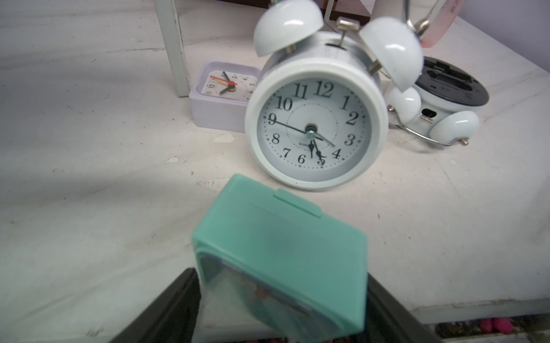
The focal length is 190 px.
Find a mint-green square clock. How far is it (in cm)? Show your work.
Position in the image: (281, 259)
Edge pixels: (205, 215), (364, 307)
Apparent size = √((364 − 205)² + (307 − 215)²) = 184 px
Physical size ≈ 6.0 cm
Distance = focal length × physical size ÷ apparent size = 190 × 6.0 ÷ 184 = 6.2 cm
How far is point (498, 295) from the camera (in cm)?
13.2
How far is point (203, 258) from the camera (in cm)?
7.1
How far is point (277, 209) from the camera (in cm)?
7.6
